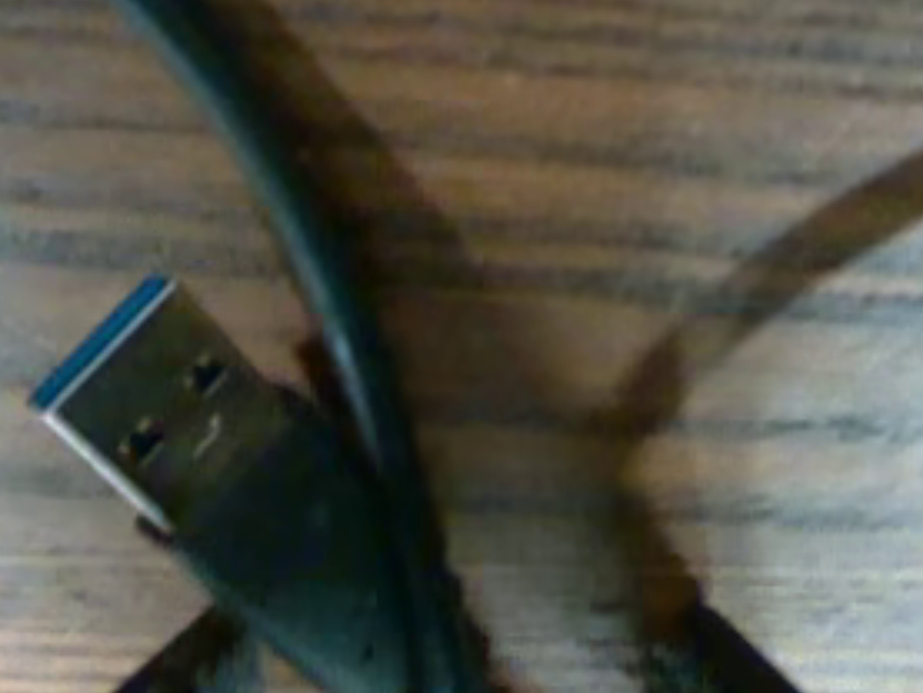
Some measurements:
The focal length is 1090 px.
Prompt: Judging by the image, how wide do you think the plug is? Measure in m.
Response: ~0.014 meters

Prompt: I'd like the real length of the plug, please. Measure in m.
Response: ~0.036 meters

